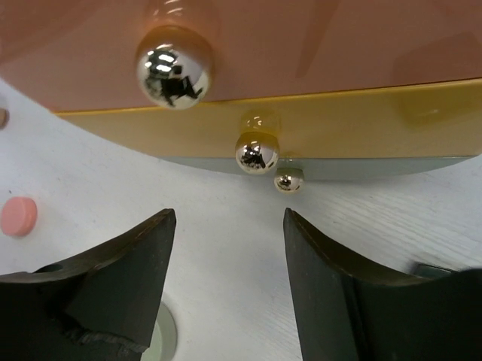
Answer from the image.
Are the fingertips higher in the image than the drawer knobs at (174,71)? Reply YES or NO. NO
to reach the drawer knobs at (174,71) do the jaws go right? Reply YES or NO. NO
